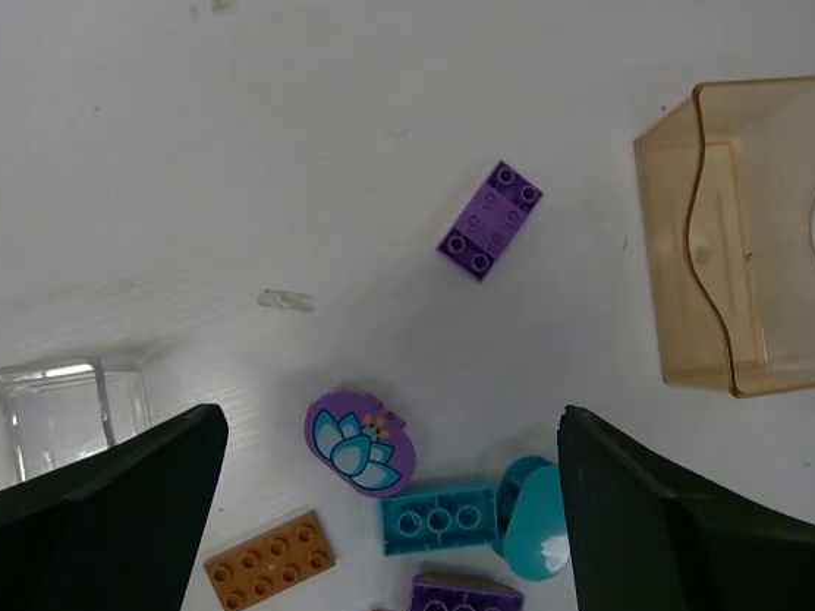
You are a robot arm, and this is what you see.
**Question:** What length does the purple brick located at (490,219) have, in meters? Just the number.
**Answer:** 0.060

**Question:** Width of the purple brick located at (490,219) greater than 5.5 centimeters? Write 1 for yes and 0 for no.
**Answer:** 0

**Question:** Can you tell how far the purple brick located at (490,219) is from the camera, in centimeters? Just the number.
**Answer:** 31.6

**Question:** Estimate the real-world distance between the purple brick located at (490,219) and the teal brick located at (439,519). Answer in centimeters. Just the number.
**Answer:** 16.6

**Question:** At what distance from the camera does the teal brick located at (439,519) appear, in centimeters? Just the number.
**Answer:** 31.2

